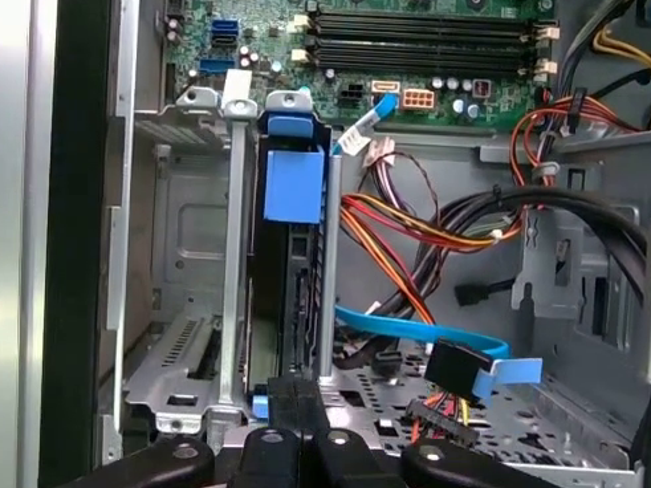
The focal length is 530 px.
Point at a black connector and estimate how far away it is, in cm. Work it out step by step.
Pixel: (452, 367)
Endpoints: (446, 392), (467, 346)
Size in pixels = √((467 - 446)² + (392 - 346)²) = 51 px
Real size ≈ 1.5 cm
Distance = focal length · real size / size in pixels = 530 · 1.5 / 51 = 15.6 cm
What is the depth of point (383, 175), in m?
0.321
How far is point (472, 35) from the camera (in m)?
0.322
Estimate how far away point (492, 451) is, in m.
0.214
